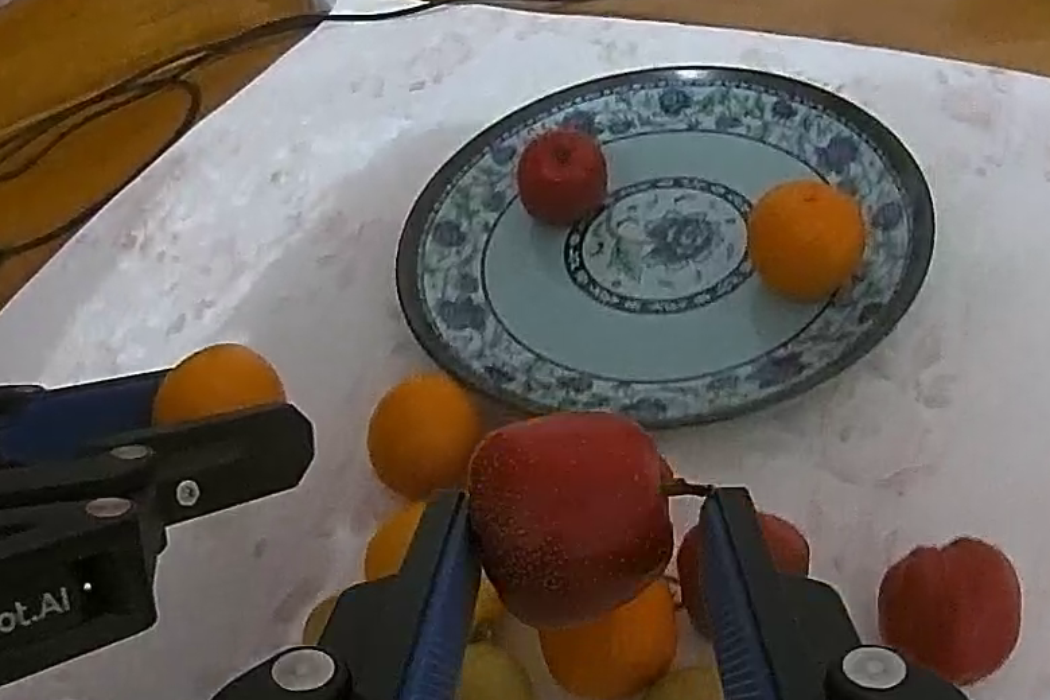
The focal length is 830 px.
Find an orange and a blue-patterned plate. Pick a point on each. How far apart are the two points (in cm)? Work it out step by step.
Orange: pixel (805, 225), depth ~ 23.0 cm
Blue-patterned plate: pixel (641, 310), depth ~ 25.6 cm
Gap in the image plane ~ 5.1 cm
Depth gap = 25.6 - 23.0 = 2.6 cm
Total distance = sqrt(gap in the image plane**2 + depth gap**2) = sqrt(5.1**2 + 2.6**2) = 5.7 cm
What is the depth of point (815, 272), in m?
0.231
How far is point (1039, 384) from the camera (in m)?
0.213
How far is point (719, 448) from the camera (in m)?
0.221
